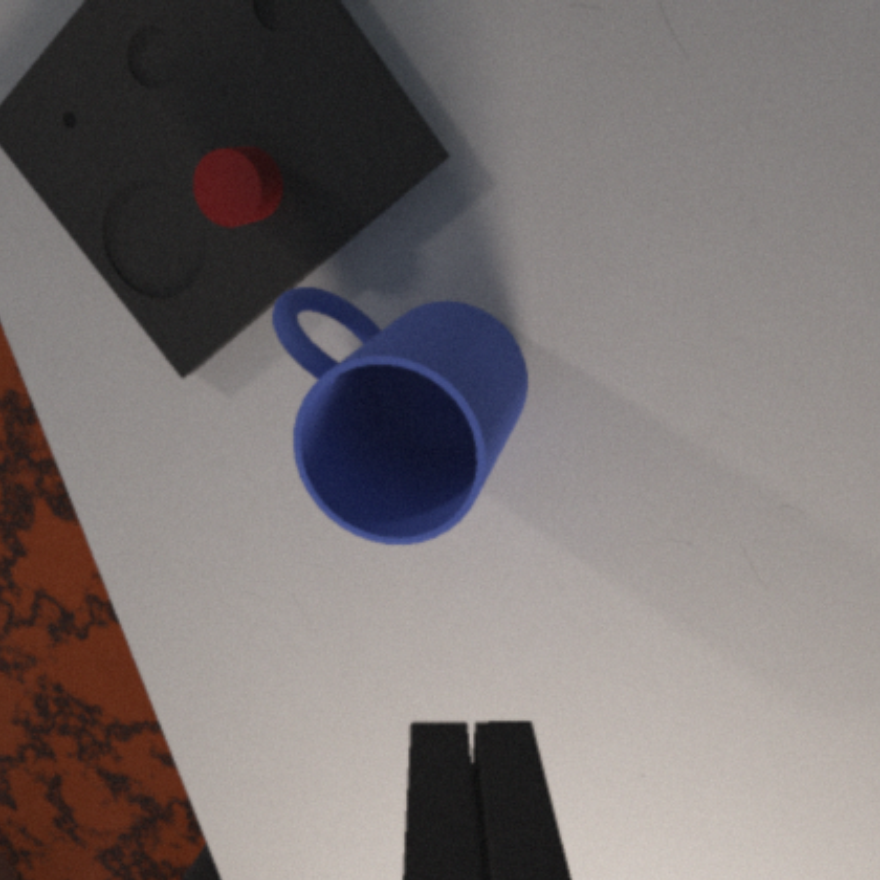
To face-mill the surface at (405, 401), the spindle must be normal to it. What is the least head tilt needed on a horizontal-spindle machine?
90°
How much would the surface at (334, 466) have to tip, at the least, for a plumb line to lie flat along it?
0°
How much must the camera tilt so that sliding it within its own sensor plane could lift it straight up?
67°
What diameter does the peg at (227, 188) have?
3.1 cm
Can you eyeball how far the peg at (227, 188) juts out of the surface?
2.3 cm
